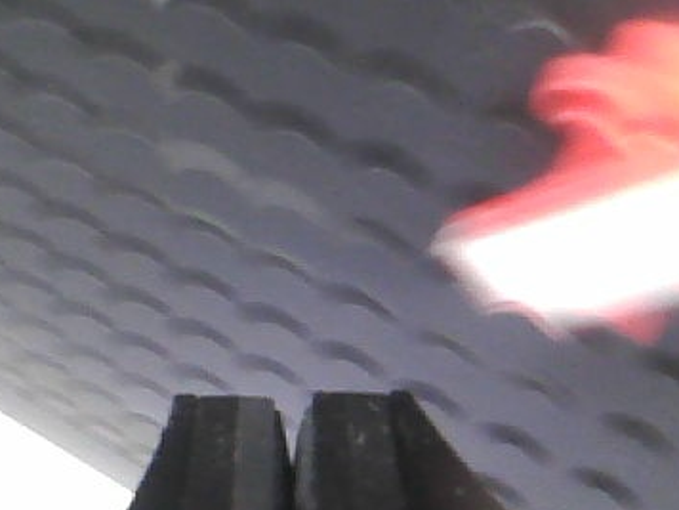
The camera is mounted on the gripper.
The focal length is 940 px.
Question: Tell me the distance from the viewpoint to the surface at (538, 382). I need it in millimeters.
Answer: The surface at (538, 382) sits about 172 millimeters away.

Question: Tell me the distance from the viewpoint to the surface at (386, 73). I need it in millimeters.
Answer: The surface at (386, 73) sits about 147 millimeters away.

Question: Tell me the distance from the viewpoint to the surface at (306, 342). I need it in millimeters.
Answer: The surface at (306, 342) sits about 195 millimeters away.

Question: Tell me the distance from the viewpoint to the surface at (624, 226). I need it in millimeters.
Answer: The surface at (624, 226) sits about 140 millimeters away.

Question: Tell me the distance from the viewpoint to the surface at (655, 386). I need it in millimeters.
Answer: The surface at (655, 386) sits about 160 millimeters away.

